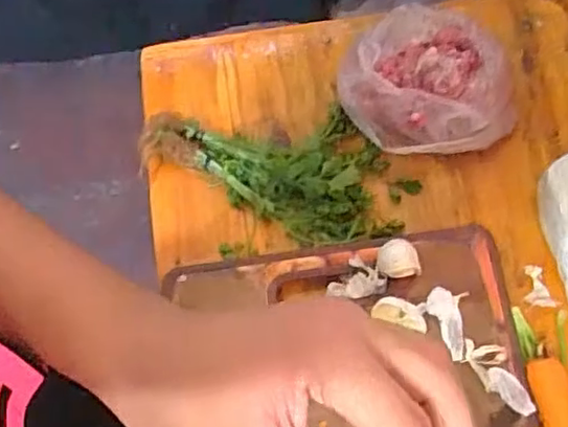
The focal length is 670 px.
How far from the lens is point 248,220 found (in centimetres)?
64.0

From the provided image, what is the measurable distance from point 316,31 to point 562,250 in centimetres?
33.9

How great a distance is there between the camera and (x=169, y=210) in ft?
2.154

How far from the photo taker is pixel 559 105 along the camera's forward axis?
65.2 cm

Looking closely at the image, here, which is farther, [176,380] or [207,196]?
[207,196]

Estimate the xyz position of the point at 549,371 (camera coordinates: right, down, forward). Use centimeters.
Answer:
(21.9, 13.0, 54.1)

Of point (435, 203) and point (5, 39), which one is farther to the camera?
point (5, 39)

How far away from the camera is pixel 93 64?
61.40 inches

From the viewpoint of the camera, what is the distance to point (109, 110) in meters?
1.545

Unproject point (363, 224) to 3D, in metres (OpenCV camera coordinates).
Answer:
(0.073, 0.010, 0.612)

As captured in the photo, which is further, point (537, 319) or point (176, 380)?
point (537, 319)

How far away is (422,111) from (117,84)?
3.560ft

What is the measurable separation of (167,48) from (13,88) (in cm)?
101.4

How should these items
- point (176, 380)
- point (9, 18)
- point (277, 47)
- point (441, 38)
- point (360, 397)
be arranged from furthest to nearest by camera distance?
point (9, 18) > point (277, 47) > point (441, 38) > point (176, 380) > point (360, 397)

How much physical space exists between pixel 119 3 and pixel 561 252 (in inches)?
45.64

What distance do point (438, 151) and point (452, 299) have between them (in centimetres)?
14.2

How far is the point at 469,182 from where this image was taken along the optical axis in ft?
2.088

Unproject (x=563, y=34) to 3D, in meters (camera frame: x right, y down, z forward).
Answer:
(0.287, -0.185, 0.671)

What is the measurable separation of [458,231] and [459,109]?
0.365 feet

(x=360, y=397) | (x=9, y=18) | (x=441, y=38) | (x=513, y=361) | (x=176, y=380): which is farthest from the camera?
(x=9, y=18)

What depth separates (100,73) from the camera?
5.095ft

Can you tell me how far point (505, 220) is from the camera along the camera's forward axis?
0.616m

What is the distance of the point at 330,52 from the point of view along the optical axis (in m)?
0.710
